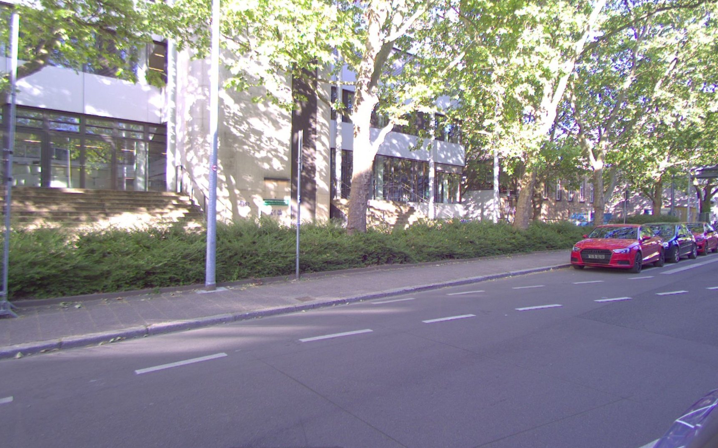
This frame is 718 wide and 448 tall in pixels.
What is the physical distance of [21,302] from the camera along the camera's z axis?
20.6ft

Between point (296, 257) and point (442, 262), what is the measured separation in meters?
5.10

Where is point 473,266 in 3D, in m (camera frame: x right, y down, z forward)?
(3.39, 1.20, 12.35)

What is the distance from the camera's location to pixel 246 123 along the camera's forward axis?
1704cm

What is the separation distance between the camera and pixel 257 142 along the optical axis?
57.0 ft

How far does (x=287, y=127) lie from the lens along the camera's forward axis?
18.3 meters

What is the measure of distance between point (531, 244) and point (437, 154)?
56.2ft

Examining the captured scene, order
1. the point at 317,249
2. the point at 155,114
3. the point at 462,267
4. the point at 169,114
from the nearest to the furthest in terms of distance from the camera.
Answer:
the point at 317,249
the point at 462,267
the point at 169,114
the point at 155,114

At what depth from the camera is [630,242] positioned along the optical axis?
1215 cm

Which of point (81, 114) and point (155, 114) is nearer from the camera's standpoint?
point (81, 114)

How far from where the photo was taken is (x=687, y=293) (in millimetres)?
8433

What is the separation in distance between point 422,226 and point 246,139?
8.09m

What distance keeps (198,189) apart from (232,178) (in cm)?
137

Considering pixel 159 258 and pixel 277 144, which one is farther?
pixel 277 144

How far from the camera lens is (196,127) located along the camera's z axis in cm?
1637

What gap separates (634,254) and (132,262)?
42.0ft

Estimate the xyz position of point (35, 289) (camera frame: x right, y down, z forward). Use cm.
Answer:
(-512, 101, 656)

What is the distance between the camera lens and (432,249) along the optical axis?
1262 centimetres

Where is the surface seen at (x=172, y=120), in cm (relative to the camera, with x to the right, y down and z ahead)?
(-730, -388, 1608)

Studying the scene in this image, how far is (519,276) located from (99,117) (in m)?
18.1

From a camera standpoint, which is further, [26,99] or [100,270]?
[26,99]

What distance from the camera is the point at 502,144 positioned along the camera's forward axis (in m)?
16.0

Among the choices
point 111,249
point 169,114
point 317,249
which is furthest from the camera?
point 169,114
